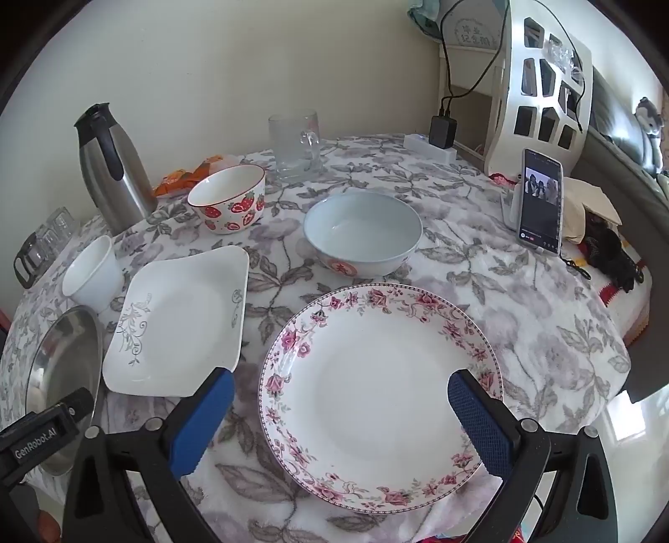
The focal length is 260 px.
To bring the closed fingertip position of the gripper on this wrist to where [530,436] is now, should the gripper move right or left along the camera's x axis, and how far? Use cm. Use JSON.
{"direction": "right", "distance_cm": 5.7}

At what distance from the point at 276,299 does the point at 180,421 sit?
0.192 meters

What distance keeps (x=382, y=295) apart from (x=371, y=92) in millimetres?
592

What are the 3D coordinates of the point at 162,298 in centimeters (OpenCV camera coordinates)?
(-21.0, 0.4, 25.3)

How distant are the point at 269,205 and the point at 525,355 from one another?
38.1cm

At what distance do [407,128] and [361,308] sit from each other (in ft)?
2.091

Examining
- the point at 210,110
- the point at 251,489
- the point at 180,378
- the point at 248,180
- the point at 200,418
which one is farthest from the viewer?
the point at 210,110

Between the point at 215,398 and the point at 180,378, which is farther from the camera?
the point at 180,378

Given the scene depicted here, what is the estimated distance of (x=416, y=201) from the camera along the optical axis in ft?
1.146

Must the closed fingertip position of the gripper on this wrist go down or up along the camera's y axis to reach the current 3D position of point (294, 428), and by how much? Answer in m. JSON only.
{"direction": "down", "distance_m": 0.061}

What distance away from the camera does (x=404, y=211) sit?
0.257m

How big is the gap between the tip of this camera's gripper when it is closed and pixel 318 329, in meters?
0.088

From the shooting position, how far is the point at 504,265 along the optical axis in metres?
0.267

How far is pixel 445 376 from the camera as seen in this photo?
0.623 feet

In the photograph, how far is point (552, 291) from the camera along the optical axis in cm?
24.0

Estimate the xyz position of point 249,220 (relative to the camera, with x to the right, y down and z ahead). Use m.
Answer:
(-0.119, -0.099, 0.318)

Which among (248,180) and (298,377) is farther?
(248,180)

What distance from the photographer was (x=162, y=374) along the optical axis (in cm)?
19.5

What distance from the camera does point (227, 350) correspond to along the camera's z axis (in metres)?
0.198

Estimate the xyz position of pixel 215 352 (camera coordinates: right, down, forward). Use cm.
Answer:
(-11.1, 5.2, 20.8)

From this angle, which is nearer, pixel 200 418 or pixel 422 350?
pixel 200 418

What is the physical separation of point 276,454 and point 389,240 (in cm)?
22.4

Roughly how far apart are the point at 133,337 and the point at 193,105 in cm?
54.6

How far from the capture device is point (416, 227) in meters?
0.239

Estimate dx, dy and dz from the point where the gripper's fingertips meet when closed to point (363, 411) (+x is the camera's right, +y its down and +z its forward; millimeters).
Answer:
(17, 51, 49)

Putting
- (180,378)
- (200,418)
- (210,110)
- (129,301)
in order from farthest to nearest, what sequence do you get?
(210,110) → (129,301) → (180,378) → (200,418)

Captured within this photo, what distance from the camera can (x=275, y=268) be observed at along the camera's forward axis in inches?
10.92
